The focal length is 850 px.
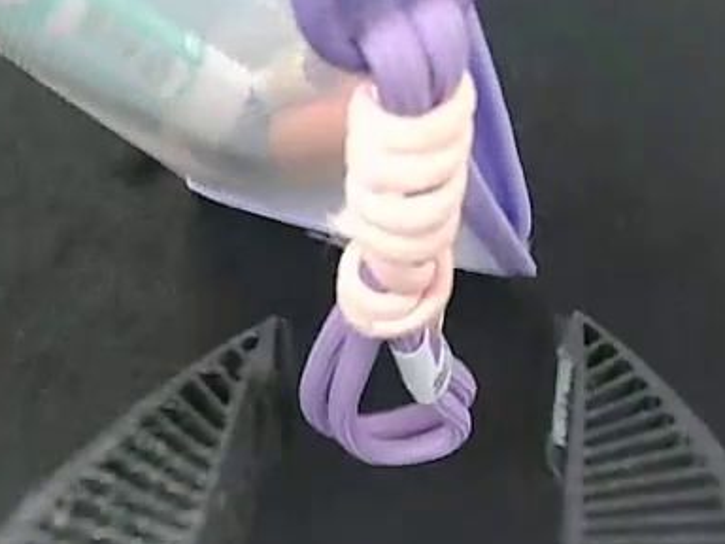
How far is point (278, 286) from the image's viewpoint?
27.5cm

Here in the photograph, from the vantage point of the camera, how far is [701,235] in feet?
0.919

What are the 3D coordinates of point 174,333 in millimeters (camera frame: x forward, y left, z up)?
(269, 58, -19)

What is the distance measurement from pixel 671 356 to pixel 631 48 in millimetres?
123

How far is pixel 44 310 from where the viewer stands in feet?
0.894

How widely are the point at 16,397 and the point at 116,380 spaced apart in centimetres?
2.9

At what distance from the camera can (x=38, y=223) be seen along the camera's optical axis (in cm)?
28.6

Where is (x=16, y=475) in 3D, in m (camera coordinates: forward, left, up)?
(0.250, 0.098, -0.057)

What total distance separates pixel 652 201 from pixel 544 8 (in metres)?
0.092

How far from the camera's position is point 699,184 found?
0.288 m

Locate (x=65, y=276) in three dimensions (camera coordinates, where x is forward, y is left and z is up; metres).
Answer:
(0.278, 0.095, -0.001)

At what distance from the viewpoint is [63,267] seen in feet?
0.915

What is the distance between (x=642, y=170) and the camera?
0.954 ft

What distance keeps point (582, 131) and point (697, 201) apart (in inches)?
1.81

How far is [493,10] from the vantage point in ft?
1.065

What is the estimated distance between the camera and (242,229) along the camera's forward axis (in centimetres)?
28.4

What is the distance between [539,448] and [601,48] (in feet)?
0.511

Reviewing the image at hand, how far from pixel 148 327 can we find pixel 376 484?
8.6cm
